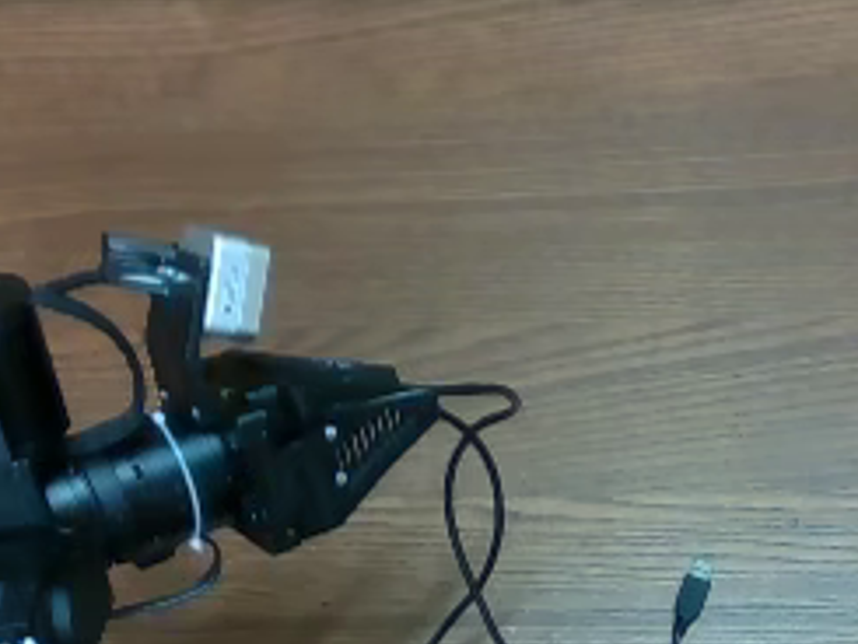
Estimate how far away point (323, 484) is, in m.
0.679
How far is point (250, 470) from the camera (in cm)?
64.6
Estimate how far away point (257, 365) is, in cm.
71.2
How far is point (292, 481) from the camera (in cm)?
67.2
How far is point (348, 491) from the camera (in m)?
0.688
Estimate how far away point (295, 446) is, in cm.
66.4
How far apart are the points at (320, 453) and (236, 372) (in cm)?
5.1
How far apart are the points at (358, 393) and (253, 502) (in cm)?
6.8
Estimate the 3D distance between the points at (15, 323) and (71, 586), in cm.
10.3
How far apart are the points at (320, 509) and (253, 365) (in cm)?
8.1
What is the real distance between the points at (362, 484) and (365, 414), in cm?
6.0
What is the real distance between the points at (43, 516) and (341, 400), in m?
0.134
